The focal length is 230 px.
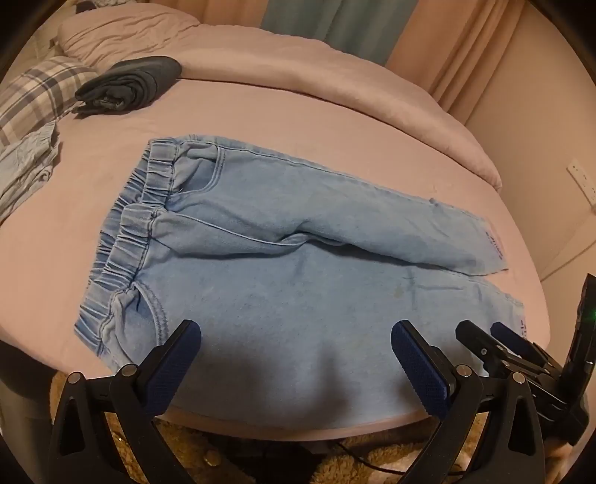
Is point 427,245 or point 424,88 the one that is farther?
point 424,88

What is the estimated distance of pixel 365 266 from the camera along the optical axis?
0.244 meters

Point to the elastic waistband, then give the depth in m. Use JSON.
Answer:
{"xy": [126, 231], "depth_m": 0.152}

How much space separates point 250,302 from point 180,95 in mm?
497

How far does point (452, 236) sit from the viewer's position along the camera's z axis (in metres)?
0.321

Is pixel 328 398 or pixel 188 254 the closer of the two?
pixel 328 398

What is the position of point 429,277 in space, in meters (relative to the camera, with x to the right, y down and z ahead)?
(0.171, 0.032, 0.261)

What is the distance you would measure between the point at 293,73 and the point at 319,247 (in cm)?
51.0

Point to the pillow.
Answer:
(123,31)

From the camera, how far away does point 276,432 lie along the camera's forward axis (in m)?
0.140

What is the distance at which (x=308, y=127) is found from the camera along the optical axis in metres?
0.401

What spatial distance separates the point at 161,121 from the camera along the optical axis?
0.309 meters

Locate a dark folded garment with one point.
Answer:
(130,84)

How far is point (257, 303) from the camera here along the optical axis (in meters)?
0.188

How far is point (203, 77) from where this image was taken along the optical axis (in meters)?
0.439

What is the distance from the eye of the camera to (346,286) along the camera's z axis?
22.4cm

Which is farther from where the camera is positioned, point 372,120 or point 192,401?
point 372,120

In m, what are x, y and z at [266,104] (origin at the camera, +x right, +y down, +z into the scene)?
(-0.068, -0.324, 0.421)

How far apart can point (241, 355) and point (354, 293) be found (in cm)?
12.4

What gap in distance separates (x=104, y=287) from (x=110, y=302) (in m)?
0.016
